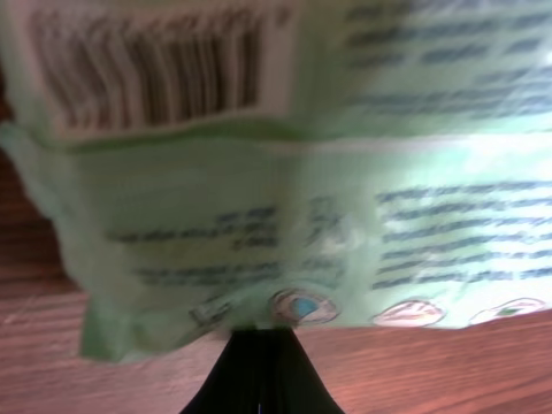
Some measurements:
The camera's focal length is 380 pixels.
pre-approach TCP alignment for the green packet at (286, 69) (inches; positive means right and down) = [0.2, -2.6]
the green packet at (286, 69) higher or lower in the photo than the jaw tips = higher
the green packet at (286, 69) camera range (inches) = 1.9
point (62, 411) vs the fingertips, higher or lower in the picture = lower
